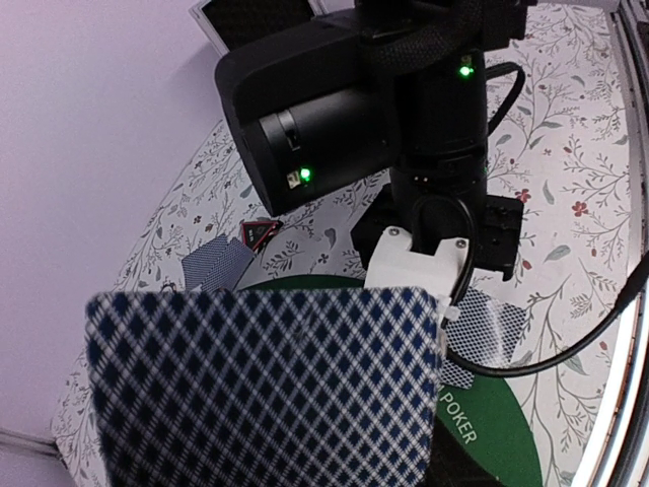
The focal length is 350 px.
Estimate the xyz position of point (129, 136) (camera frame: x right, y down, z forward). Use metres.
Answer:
(-0.340, -0.181, 0.528)

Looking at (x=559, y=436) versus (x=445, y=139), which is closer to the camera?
(x=445, y=139)

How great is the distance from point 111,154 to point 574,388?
69.5 centimetres

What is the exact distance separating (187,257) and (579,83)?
2.015 ft

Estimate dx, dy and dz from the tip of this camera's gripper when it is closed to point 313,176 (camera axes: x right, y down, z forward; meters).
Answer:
(-0.003, -0.075, 0.035)

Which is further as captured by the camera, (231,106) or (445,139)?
(445,139)

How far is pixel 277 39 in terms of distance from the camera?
121 millimetres

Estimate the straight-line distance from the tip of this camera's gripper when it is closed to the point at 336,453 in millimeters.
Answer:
43

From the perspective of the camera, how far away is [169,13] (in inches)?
20.27

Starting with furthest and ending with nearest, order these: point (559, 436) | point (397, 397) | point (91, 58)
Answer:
point (91, 58)
point (559, 436)
point (397, 397)

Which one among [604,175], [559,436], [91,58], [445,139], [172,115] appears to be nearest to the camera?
[445,139]

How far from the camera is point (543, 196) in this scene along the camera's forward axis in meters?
0.302

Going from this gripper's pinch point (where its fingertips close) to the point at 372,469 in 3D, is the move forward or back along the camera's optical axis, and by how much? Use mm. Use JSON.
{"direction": "back", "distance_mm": 36}

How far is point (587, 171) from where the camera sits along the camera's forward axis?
0.947 ft

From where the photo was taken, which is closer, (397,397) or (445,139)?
(397,397)

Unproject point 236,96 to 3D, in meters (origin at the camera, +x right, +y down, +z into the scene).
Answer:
(-0.028, -0.048, 0.107)

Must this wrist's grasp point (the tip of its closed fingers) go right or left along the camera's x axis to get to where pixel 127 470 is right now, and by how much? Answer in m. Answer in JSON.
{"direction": "left", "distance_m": 0.031}

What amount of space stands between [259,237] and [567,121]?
1.358 feet

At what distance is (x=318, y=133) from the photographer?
120 millimetres

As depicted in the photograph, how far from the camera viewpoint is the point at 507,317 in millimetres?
266

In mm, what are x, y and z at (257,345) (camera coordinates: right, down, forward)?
(-10, 17, 52)

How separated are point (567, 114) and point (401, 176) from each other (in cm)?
32.5

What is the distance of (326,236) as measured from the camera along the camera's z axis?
398 millimetres

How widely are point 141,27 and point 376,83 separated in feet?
1.950

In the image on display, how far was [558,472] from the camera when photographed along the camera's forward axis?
18.2 centimetres

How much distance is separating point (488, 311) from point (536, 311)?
45 millimetres

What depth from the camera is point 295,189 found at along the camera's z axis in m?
0.129
